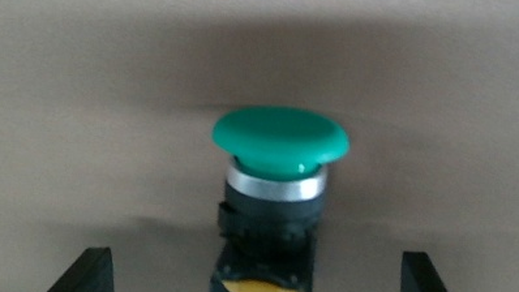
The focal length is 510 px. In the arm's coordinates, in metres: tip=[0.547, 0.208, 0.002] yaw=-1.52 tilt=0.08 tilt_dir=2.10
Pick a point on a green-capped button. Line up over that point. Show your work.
Green-capped button: pixel (270, 224)
Spot straight below the gripper: (262, 265)
Error right in the image ≈ 0.006 m
Error up in the image ≈ 0.026 m
Image right, in the arm's axes = (cos(yaw), sin(yaw)) = (cos(-1.52), sin(-1.52)) = (0.051, -0.999)
Image up, in the arm's axes = (-sin(yaw), cos(yaw)) = (0.999, 0.051)
Move = error right × image right + error up × image up = 0.006 × (0.051, -0.999) + 0.026 × (0.999, 0.051) = (0.026, -0.005) m
Goal = tip + move = (0.547, 0.208) + (0.026, -0.005) = (0.573, 0.203) m
Length of the move = √(0.026² + (-0.005)²) = 0.026 m
Lined up before the move (within 0.02 m)? 0.026 ≥ 0.02, so no
